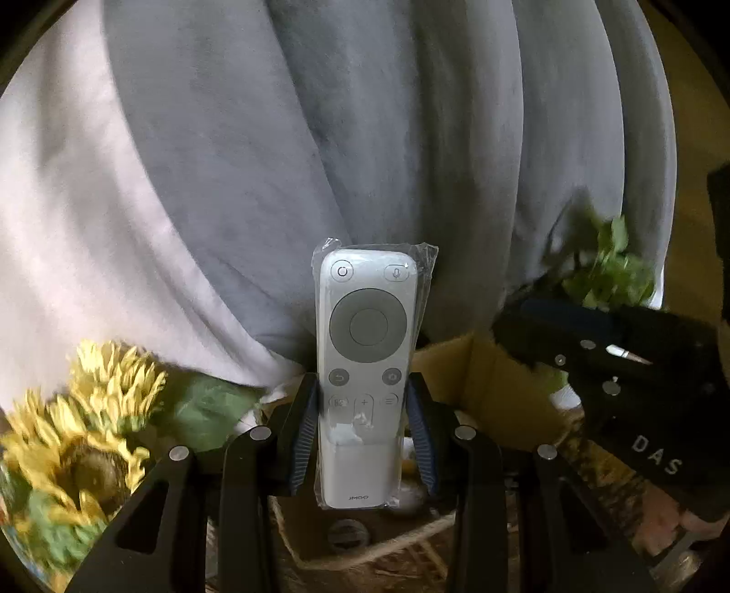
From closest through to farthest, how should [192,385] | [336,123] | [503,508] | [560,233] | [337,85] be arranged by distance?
[503,508] → [337,85] → [336,123] → [192,385] → [560,233]

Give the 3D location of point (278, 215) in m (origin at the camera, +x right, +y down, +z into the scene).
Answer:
(-0.055, -0.061, 0.171)

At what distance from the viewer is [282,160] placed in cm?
14.9

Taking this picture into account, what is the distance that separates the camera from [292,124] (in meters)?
0.137

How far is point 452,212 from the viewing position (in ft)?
0.791

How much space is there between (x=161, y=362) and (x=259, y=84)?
233 millimetres

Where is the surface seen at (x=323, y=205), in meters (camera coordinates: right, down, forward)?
(-0.026, -0.069, 0.178)

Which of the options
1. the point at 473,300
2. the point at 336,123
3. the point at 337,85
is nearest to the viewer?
the point at 337,85

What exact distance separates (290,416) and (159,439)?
186 millimetres

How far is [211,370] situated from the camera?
0.242m

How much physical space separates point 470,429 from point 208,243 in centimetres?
24.5

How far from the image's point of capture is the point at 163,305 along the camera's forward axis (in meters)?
0.196

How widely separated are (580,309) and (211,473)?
0.160 metres

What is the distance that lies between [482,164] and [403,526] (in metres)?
0.357

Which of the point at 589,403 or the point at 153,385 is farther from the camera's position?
the point at 153,385

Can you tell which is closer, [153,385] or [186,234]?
[153,385]

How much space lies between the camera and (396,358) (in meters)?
0.104

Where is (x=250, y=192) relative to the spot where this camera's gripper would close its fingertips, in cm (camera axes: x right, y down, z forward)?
(-7.0, -10.9, 2.7)

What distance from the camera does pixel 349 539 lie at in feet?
0.716

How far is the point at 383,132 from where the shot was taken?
0.177 metres

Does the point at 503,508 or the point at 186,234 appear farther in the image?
the point at 186,234

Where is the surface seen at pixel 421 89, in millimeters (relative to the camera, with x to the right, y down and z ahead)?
(50, -184, 177)

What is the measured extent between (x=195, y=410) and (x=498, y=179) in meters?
0.323

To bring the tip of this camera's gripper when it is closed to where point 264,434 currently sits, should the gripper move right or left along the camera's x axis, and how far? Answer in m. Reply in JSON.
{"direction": "left", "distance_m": 0.029}

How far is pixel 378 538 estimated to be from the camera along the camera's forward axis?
22.4cm

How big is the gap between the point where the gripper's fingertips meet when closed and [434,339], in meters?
0.228

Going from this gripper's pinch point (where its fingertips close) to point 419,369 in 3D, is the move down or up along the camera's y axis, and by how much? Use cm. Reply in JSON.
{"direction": "down", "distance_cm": 2.5}
